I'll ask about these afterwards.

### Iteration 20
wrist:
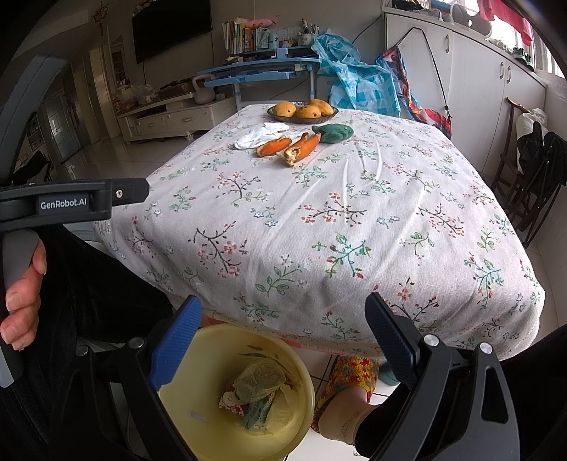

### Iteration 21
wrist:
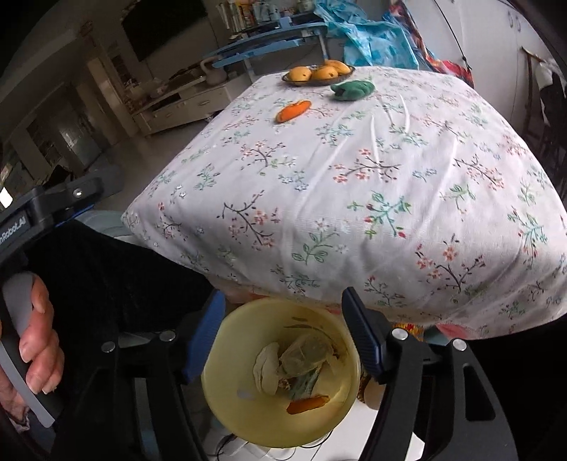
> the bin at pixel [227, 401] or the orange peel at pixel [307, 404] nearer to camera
The bin
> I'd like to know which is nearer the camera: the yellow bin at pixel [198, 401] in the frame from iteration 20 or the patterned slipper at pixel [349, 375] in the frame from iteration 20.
The yellow bin
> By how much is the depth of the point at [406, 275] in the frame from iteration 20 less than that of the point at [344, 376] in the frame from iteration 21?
20.6 cm
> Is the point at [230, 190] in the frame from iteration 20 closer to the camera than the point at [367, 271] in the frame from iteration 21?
No
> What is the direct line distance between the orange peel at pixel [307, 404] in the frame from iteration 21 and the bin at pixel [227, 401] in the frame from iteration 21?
18.0 cm
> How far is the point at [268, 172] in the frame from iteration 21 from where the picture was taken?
18.8 cm
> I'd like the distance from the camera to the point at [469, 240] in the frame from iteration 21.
10.2 cm
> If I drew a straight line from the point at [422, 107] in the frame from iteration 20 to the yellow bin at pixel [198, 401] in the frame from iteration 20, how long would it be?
155.3 cm
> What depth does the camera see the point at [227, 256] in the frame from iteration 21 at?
20.5 cm
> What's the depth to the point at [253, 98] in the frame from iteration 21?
35.9 cm
